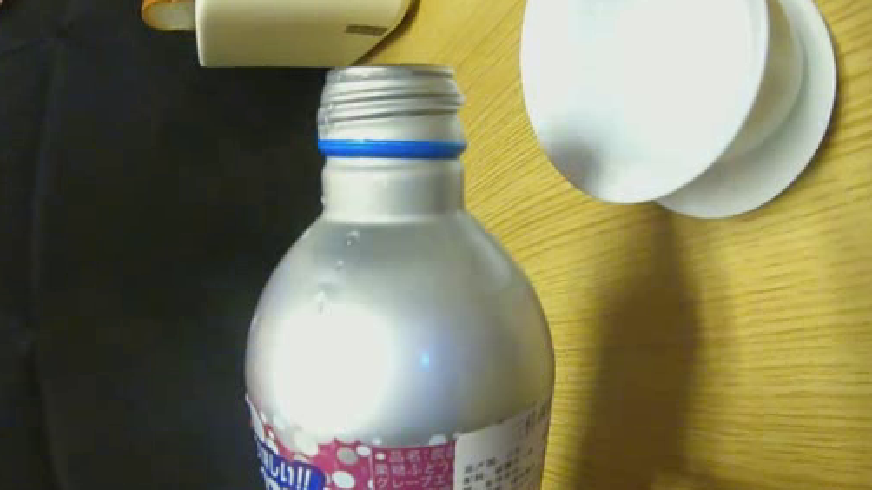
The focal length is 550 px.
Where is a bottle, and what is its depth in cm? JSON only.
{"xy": [396, 337], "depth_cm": 8.7}
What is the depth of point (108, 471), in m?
0.395
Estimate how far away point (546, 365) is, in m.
0.101
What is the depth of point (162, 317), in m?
0.445
